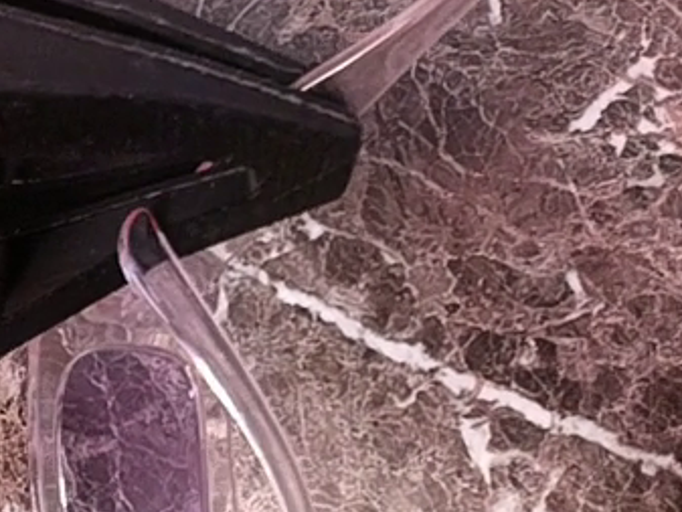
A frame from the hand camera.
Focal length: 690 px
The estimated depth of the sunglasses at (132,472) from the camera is 24.5 cm.
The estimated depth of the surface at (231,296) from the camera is 25.4 cm.
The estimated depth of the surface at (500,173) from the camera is 22.3 cm.
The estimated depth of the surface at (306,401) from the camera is 22.6 cm.
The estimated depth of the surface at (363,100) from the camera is 10.4 cm.
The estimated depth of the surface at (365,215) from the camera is 24.0 cm.
